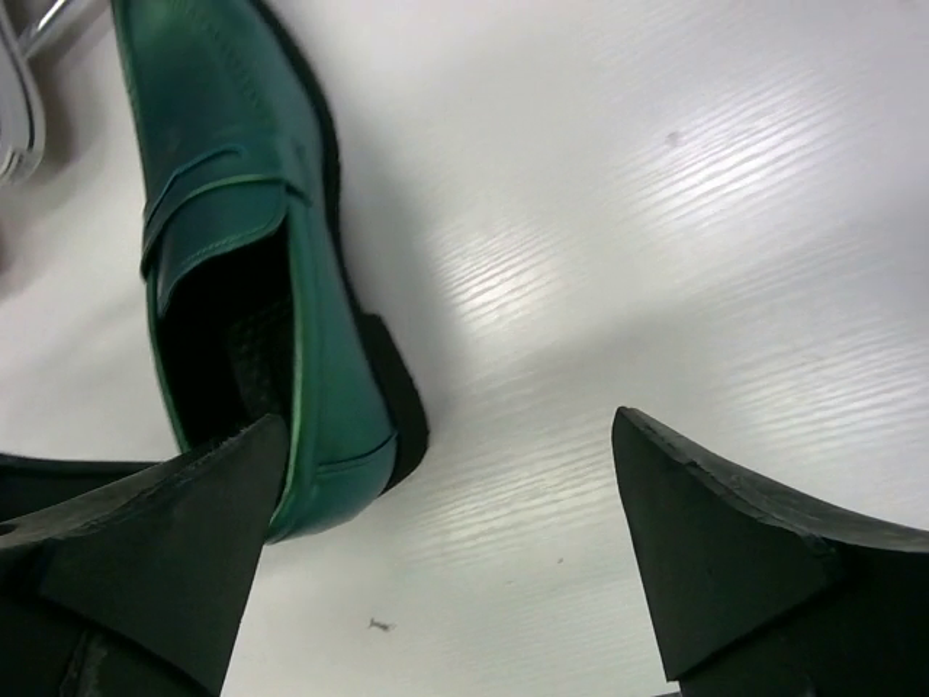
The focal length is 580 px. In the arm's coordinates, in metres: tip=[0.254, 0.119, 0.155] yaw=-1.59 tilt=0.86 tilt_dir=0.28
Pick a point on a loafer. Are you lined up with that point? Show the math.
Loafer: pixel (259, 327)
Where the gripper would land, going straight down: (547, 375)
Gap right in the image ≈ -0.127 m
Gap up in the image ≈ 0.025 m
Image right, in the arm's axes = (cos(yaw), sin(yaw)) = (cos(-1.59), sin(-1.59)) = (-0.019, -1.000)
Image up, in the arm's axes = (-sin(yaw), cos(yaw)) = (1.000, -0.019)
Move = gap right × image right + gap up × image up = -0.127 × (-0.019, -1.000) + 0.025 × (1.000, -0.019) = (0.027, 0.127) m
New position = tip + move = (0.254, 0.119) + (0.027, 0.127) = (0.281, 0.246) m
Distance to move = √(0.027² + 0.127²) = 0.130 m
Lined up (within 0.02 m)? 0.130 ≥ 0.02, so no
